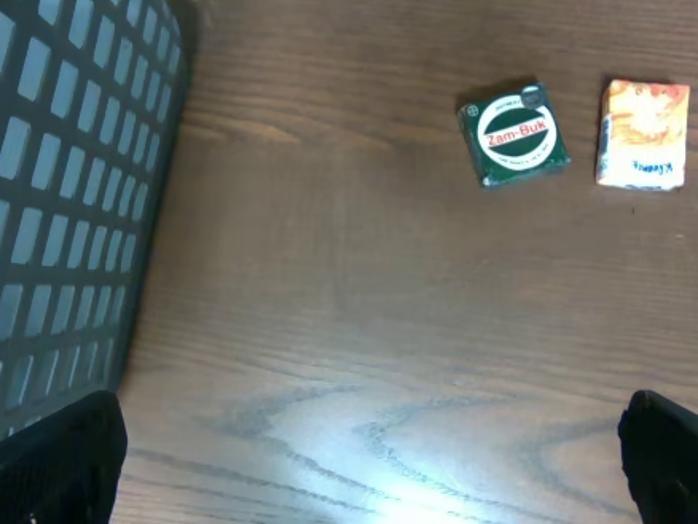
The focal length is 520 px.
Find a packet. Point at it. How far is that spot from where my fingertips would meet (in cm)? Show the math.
Where the fingertips would meet: at (361, 421), depth ≈ 9.5 cm
Packet: at (641, 158), depth ≈ 36.2 cm
Forward = object depth - fingertip depth = 36.2 - 9.5 = 26.7 cm
Right of the fingertips ≈ 19.4 cm
Down from the fingertips ≈ -9.0 cm
Total distance = √(forward² + right² + down²) = √(26.7² + 19.4² + (-9.0)²) = 34.2 cm
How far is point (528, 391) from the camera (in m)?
0.375
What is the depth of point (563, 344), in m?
0.377
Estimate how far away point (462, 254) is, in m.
0.390
